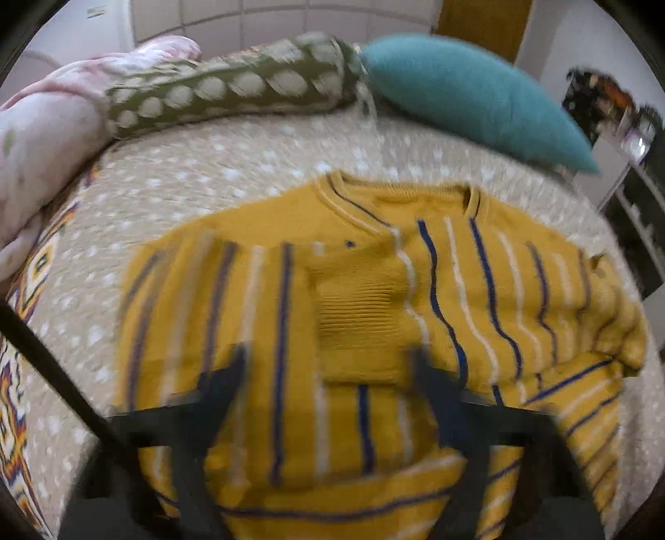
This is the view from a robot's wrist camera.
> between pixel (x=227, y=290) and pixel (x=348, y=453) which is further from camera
Pixel (x=227, y=290), I'd say.
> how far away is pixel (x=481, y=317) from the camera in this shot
That's 13.3 centimeters.
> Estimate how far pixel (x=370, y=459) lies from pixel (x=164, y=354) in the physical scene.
It's about 11.4 centimeters.
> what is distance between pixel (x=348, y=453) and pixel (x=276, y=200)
Roughly 17.8 centimeters.
